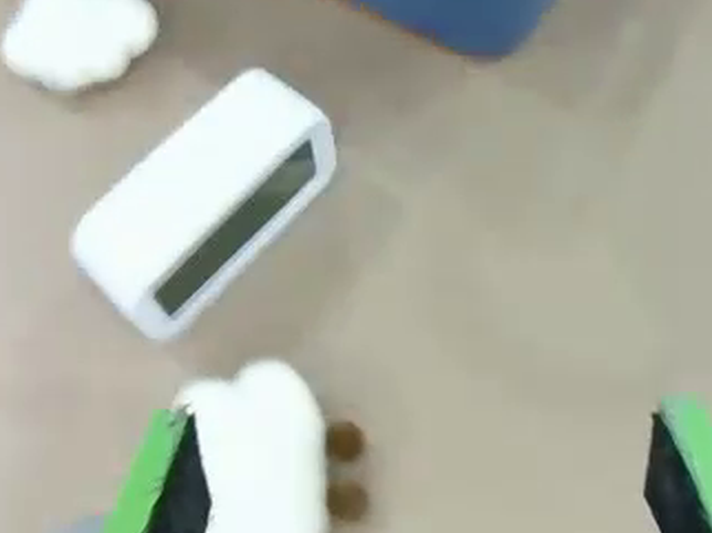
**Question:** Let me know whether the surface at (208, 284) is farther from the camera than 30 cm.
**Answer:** yep

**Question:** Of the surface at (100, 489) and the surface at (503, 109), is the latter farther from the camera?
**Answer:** yep

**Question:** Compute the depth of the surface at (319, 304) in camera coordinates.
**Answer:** Depth: 41.3 cm.

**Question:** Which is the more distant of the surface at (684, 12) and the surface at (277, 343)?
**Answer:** That would be the surface at (684, 12).

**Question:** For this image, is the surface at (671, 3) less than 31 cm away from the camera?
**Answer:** nope

